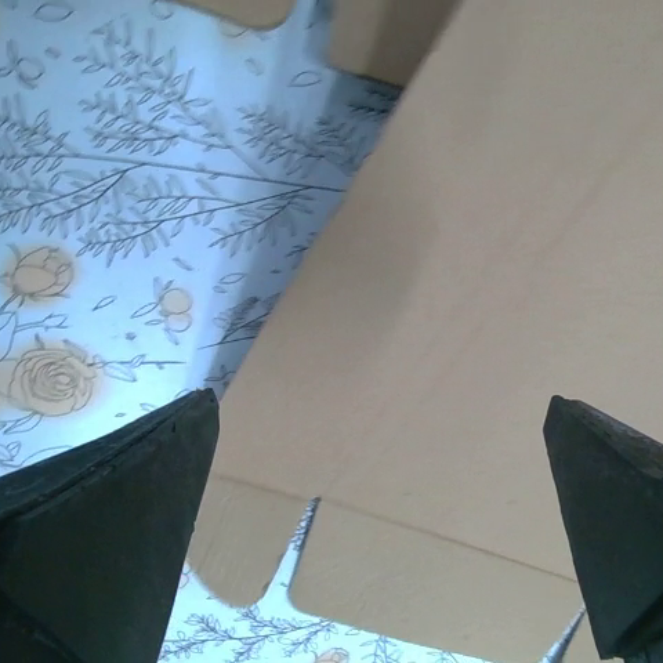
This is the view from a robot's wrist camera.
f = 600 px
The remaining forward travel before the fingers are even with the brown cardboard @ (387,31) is 12.1 cm.
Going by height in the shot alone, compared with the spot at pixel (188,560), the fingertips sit higher.
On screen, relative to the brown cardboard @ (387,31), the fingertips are lower.
